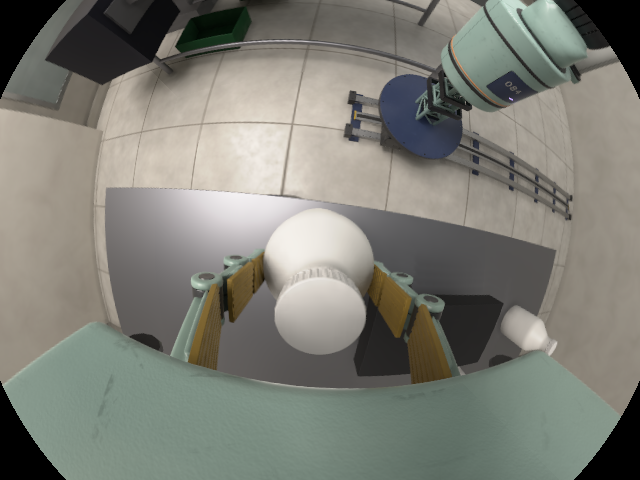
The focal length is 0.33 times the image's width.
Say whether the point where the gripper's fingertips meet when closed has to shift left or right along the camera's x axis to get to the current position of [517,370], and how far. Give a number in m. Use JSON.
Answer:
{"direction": "right", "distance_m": 0.045}

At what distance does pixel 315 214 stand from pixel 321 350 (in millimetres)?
114

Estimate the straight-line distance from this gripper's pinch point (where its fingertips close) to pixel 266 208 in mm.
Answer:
259

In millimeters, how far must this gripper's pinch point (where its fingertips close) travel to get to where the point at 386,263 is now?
280

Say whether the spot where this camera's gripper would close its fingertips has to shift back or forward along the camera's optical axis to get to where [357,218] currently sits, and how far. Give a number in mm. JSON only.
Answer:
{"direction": "forward", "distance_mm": 222}

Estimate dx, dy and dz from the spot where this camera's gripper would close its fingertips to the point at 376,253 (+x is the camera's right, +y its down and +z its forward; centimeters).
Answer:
(12.1, -0.7, 23.5)

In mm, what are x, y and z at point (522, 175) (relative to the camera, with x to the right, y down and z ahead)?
(1679, -535, 1110)

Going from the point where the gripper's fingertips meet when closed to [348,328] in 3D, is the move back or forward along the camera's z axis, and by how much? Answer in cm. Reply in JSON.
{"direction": "back", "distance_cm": 8.9}

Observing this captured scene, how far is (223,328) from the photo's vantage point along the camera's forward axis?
457 mm

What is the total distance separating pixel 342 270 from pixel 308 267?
0.082 feet

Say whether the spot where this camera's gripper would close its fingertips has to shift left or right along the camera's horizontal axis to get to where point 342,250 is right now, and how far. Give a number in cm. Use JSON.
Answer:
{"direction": "right", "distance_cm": 1.9}

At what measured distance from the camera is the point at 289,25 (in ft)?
3.07

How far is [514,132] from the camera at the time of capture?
107.4 cm

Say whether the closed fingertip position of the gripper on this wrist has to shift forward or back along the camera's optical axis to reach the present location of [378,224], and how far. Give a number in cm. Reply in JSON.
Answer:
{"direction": "forward", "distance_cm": 22.5}

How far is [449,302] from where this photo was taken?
0.36 meters

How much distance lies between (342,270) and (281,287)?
51 mm

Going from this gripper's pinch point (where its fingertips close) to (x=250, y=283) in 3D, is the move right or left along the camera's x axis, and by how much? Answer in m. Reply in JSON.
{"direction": "left", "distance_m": 0.054}

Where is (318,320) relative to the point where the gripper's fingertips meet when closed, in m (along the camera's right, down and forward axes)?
(0.001, 0.008, -0.090)

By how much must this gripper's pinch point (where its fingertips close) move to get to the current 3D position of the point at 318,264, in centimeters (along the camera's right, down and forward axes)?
(0.1, -1.9, -6.1)

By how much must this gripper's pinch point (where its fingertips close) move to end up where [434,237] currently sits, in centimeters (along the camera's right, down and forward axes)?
(26.1, -4.1, 23.2)
